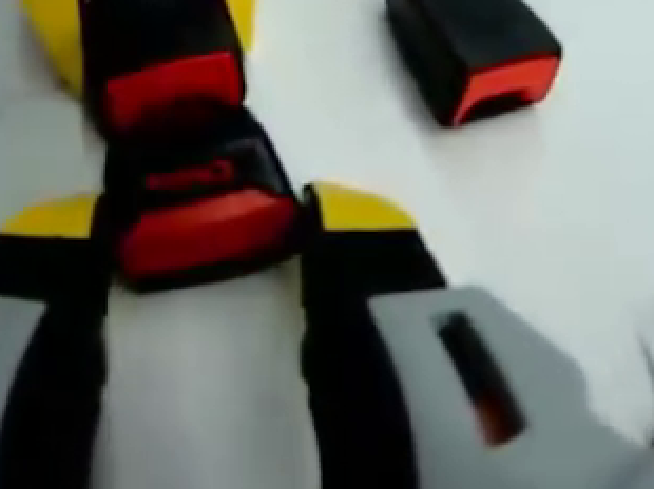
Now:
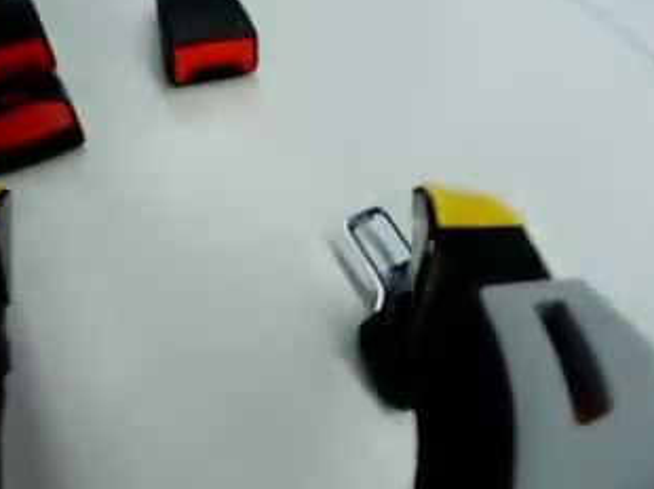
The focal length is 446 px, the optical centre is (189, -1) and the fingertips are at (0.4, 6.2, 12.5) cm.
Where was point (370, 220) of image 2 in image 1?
out of view
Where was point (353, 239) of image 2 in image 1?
out of view
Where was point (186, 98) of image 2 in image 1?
[461, 138]
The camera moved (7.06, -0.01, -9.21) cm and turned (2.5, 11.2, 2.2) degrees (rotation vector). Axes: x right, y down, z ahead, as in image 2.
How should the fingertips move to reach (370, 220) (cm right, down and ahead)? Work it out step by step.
Match in image 1: out of view, so can't triangulate
Estimated depth ≈ 16.3 cm
Right of the camera ≈ 7.7 cm
Down from the camera ≈ 9.5 cm
From the fingertips = (right, down, depth) − fingertips = (7.7, 9.5, 16.3) − (0.4, 6.2, 12.5) = (7.3, 3.3, 3.8) cm
Would closing now pinch that exact spot? no
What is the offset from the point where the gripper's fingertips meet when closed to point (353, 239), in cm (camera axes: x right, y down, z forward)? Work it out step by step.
Match in image 1: out of view, so can't triangulate
Estimated depth ≈ 15.7 cm
Right of the camera ≈ 6.8 cm
Down from the camera ≈ 10.0 cm
From the fingertips = (right, down, depth) − fingertips = (6.8, 10.0, 15.7) − (0.4, 6.2, 12.5) = (6.4, 3.8, 3.2) cm
Would closing now pinch that exact spot? no
